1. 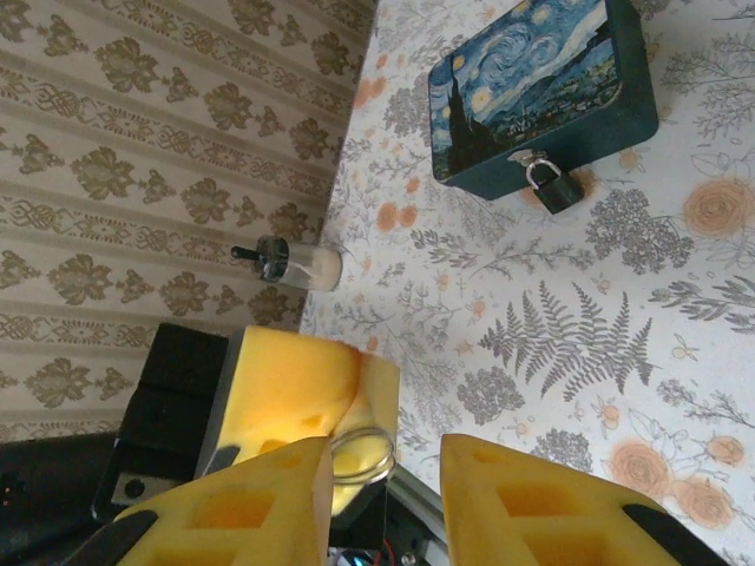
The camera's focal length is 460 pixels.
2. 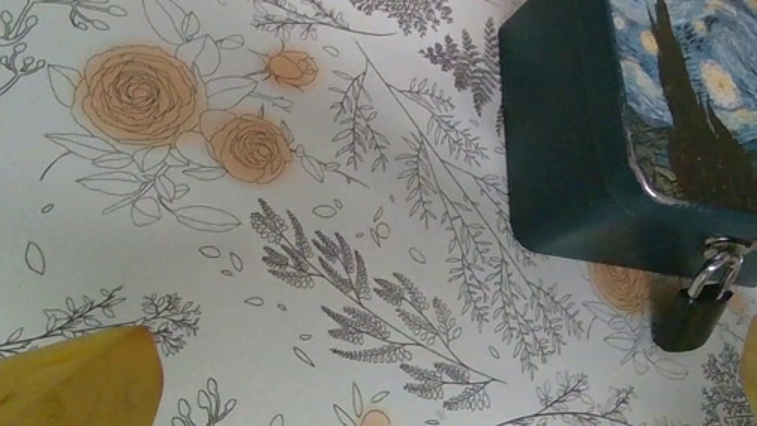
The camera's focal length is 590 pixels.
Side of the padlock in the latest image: right.
